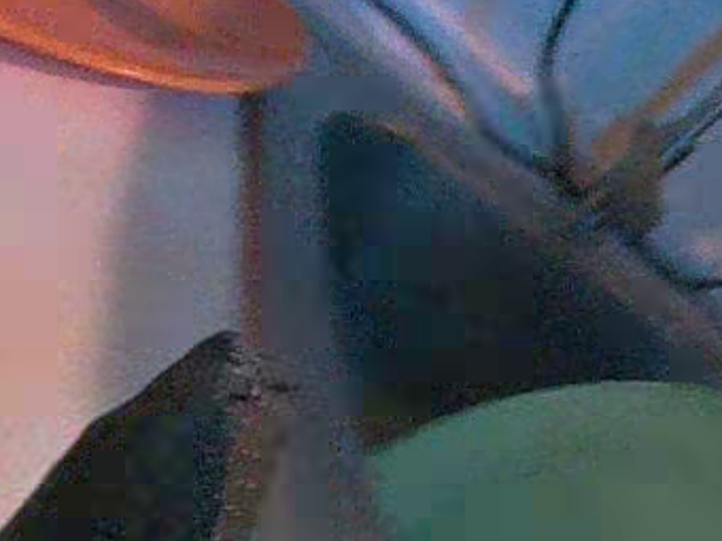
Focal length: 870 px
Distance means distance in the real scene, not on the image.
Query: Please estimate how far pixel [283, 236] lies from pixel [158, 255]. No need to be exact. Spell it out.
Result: Five centimetres
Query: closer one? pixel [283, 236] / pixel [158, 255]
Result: Pixel [158, 255]
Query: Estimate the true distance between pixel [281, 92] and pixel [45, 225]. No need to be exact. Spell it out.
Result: Fifteen centimetres
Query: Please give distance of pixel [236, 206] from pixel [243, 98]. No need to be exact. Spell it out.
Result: Six centimetres
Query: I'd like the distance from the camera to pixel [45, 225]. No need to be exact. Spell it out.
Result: Nineteen centimetres
